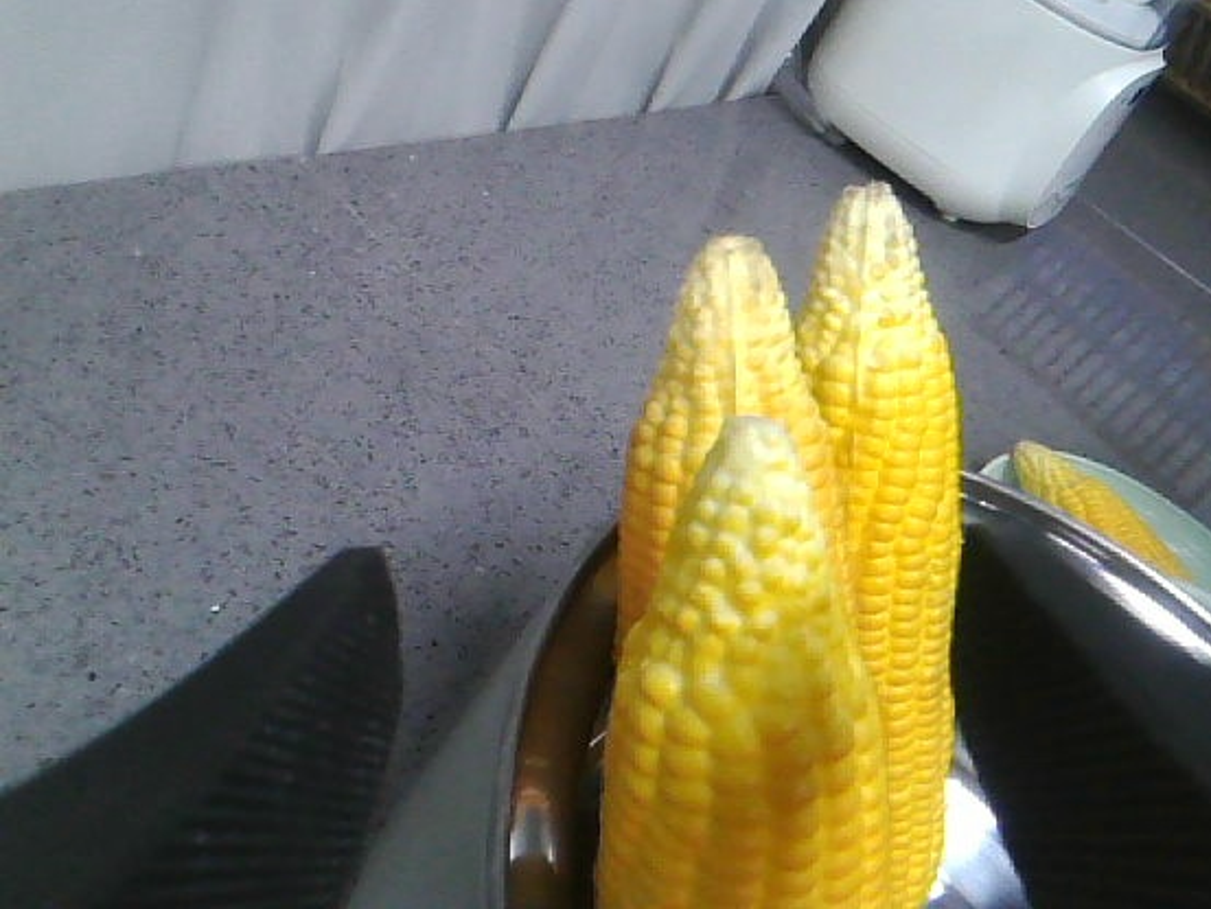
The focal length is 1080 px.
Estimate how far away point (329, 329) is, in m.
0.440
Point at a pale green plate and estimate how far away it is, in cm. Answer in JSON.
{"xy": [1205, 559], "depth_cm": 55.1}
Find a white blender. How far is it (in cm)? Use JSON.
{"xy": [986, 55], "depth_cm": 71.4}
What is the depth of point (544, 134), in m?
0.640
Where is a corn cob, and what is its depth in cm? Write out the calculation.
Pixel: (741, 754)
Opposite edges: (620, 662), (859, 662)
Size in pixels = 859 - 620 = 239 px
True size ≈ 3.3 cm
Distance from the camera = focal length · true size / size in pixels = 1080 · 3.3 / 239 = 14.9 cm
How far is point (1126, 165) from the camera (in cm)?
109.6
